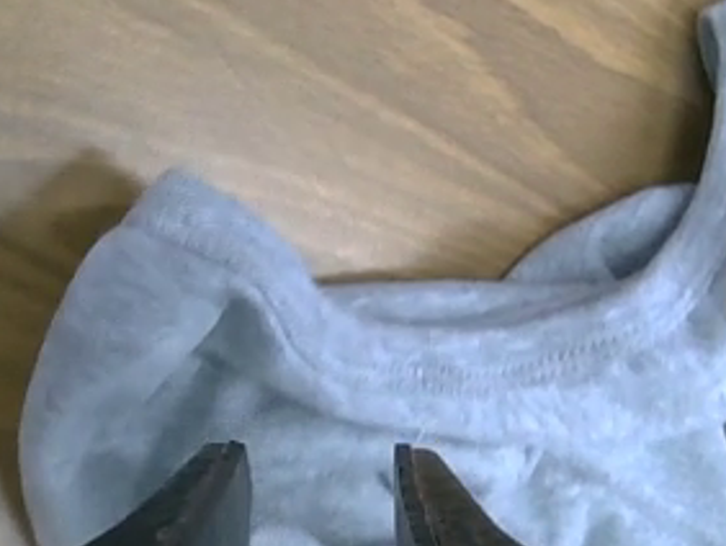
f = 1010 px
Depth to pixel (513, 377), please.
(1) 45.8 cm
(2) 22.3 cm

2

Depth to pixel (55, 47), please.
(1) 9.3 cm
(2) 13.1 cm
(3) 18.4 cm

3

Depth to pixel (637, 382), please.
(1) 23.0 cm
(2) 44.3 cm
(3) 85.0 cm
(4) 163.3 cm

1

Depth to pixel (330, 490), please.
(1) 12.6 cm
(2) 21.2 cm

2

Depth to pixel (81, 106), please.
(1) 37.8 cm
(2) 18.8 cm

2

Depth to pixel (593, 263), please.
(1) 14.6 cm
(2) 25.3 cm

2

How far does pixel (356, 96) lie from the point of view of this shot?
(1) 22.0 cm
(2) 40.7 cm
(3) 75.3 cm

1

